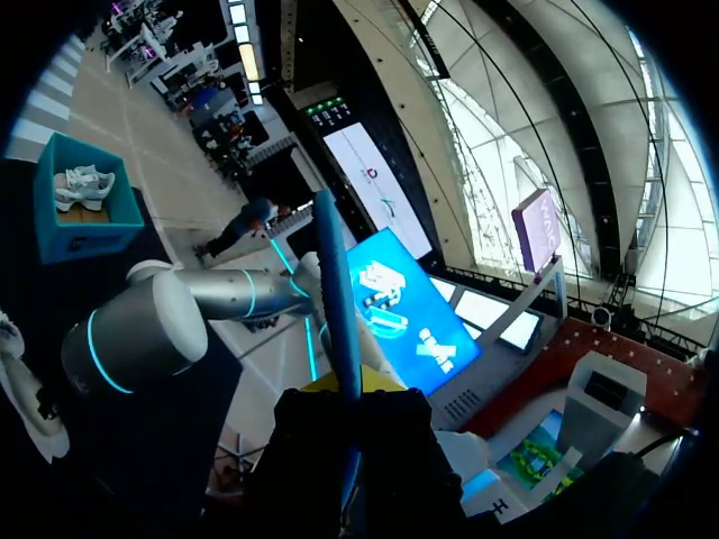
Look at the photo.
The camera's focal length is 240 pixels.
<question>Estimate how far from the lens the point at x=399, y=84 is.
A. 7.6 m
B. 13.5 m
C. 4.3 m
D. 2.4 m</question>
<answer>C</answer>
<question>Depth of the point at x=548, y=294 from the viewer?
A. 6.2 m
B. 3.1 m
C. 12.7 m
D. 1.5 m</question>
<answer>B</answer>
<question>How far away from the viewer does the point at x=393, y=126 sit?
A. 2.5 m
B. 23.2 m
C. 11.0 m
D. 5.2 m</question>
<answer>D</answer>
